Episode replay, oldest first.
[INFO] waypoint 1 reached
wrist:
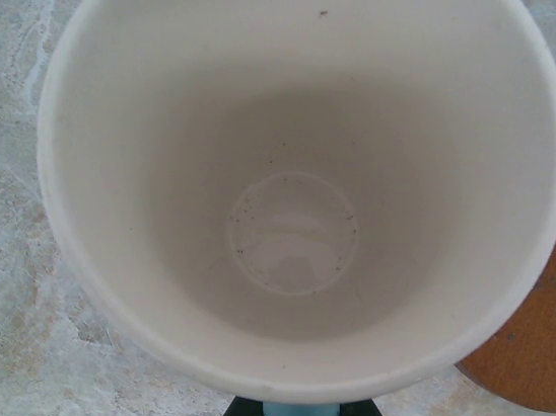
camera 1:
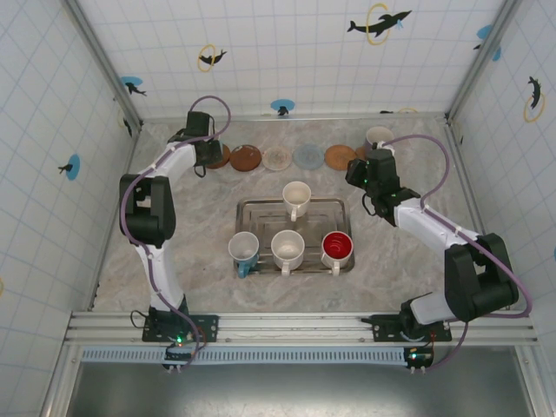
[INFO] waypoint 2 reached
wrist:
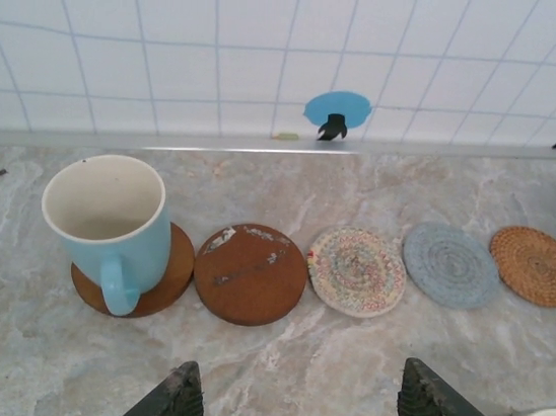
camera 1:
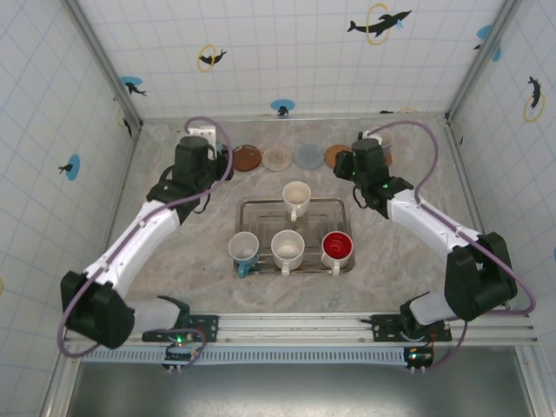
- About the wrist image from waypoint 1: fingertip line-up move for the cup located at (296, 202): 0.1 centimeters left, 1.9 centimeters up
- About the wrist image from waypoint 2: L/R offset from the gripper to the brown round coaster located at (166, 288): 12.0 centimeters left
